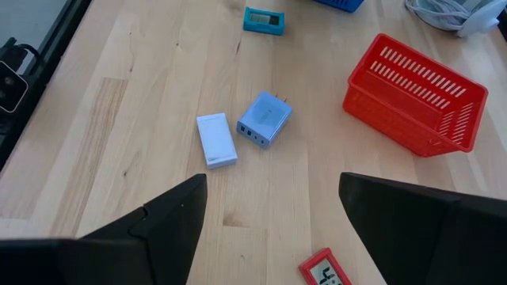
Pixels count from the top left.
From the camera's view, which side of the white rectangle, left or right, is nearer to the gripper?
right
If a robot sorting these two by position mixed up its rule and ordered them left-to-right instead of right-to-left, which comes first, the display or the white rectangle?
the white rectangle
To crop the display out of the photo while keeping the white rectangle, which edge should you trim from: bottom or top?
bottom
